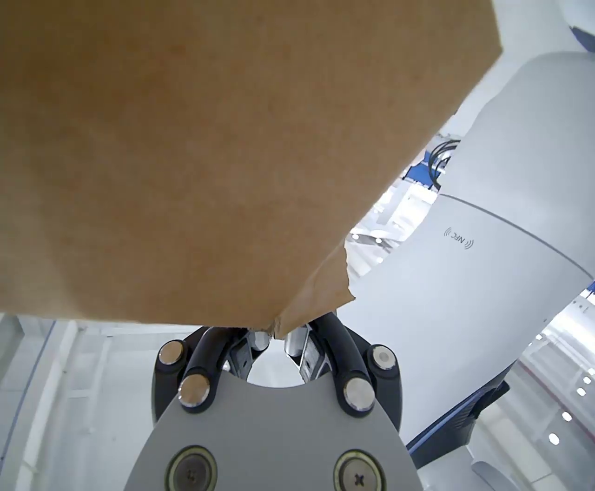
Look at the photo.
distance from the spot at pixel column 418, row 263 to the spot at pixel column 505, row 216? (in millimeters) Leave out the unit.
121

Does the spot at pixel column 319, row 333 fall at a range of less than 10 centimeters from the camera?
Yep

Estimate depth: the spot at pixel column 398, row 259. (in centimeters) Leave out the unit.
35.3

